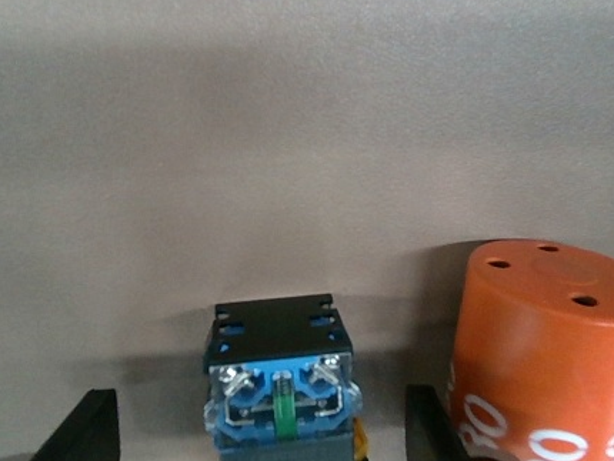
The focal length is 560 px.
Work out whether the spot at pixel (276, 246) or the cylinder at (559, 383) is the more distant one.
the spot at pixel (276, 246)

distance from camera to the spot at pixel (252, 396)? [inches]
roughly 5.1 inches

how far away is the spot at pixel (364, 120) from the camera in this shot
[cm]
roughly 13.5 centimeters

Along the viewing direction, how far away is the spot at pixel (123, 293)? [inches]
roughly 5.7 inches

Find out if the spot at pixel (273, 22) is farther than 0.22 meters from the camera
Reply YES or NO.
NO

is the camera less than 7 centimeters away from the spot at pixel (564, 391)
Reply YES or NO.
NO

